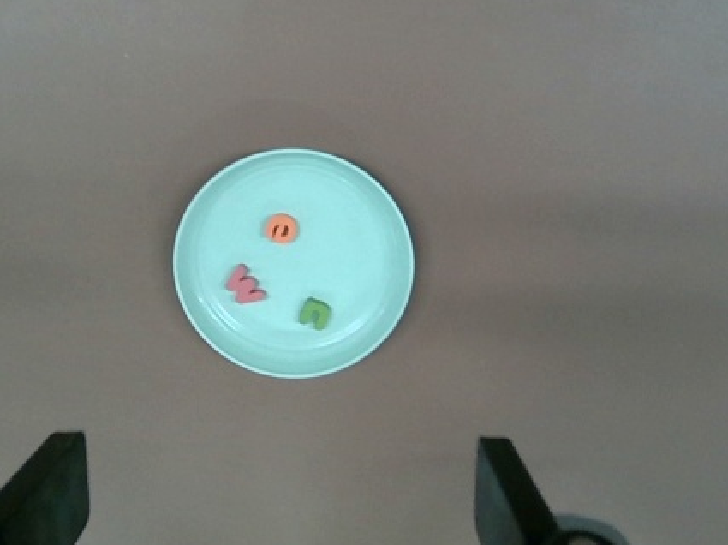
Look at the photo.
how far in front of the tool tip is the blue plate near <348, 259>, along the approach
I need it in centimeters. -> 39.9 cm
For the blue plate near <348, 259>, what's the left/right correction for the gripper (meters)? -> 0.029 m right
